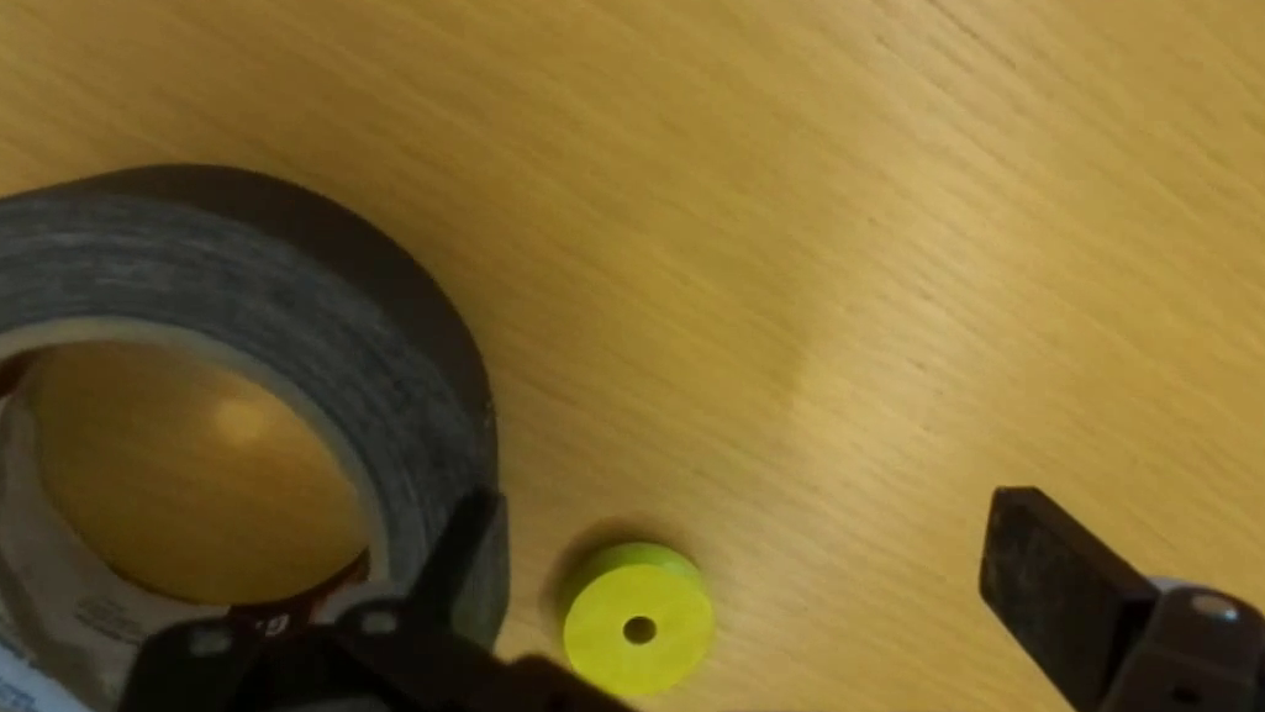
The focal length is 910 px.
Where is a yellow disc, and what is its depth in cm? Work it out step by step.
Location: (639, 611)
Opposite edges: (638, 543), (638, 694)
Apparent span = 694 - 543 = 151 px
True span ≈ 3.7 cm
Distance = focal length × true span / apparent span = 910 × 3.7 / 151 = 22.3 cm
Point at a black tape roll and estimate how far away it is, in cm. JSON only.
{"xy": [201, 259], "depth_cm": 13.4}
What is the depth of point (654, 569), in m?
0.203
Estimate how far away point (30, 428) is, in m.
0.190
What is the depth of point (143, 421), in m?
0.193
